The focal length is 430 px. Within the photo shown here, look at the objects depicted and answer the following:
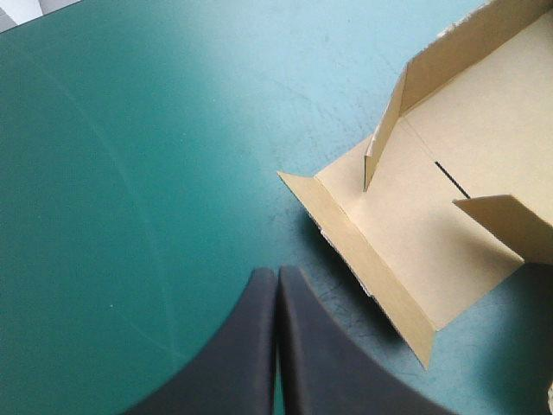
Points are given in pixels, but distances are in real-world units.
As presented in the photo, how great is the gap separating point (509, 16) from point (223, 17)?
301 millimetres

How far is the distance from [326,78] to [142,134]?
212mm

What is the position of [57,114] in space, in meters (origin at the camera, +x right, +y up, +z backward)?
(-0.248, 0.082, -0.496)

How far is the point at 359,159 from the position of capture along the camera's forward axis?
0.43 metres

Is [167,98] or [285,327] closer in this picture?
[285,327]

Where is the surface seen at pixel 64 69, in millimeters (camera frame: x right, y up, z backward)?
(-249, 139, -514)

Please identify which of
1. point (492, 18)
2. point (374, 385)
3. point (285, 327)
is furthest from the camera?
point (492, 18)

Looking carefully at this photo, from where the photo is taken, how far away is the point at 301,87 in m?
0.47

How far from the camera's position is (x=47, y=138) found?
1.599ft

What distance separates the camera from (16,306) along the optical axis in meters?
0.43

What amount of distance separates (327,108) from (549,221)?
0.23 meters

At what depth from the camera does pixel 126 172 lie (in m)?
0.46

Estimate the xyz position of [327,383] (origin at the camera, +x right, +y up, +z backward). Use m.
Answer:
(0.008, -0.030, -0.066)

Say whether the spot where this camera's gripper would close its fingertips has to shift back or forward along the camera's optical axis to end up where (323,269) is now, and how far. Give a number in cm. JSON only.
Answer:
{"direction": "forward", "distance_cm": 28.7}

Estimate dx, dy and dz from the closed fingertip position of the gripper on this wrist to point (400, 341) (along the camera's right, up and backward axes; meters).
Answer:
(0.111, -0.106, -0.260)

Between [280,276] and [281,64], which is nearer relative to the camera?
[280,276]

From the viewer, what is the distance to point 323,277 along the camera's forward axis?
1.329ft

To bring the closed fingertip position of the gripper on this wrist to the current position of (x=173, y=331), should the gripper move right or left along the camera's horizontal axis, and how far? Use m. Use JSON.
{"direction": "left", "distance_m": 0.096}

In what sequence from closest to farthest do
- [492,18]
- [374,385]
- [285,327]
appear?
1. [374,385]
2. [285,327]
3. [492,18]

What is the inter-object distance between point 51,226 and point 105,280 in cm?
8.7

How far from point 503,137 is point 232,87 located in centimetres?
28.1

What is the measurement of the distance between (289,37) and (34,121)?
309 mm

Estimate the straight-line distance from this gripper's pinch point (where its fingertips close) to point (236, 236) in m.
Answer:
0.31

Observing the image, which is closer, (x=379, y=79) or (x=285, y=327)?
(x=285, y=327)

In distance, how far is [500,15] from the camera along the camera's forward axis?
0.36 meters

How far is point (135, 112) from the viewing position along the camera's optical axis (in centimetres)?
48.3

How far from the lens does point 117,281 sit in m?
0.43
